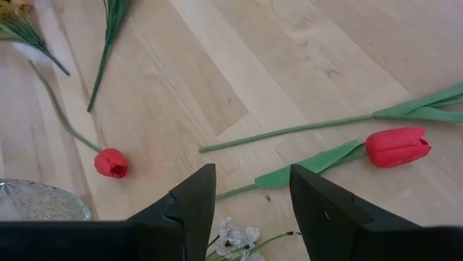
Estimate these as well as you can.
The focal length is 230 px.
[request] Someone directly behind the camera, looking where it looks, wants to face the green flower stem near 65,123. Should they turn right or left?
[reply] left
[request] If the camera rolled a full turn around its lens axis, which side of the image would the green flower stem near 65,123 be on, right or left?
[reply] left
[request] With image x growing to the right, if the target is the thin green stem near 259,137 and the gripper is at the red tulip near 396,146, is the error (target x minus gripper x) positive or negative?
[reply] negative
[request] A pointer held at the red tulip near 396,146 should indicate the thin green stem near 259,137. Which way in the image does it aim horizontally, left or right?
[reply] left
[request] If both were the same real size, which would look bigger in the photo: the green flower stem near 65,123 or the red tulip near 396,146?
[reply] the red tulip
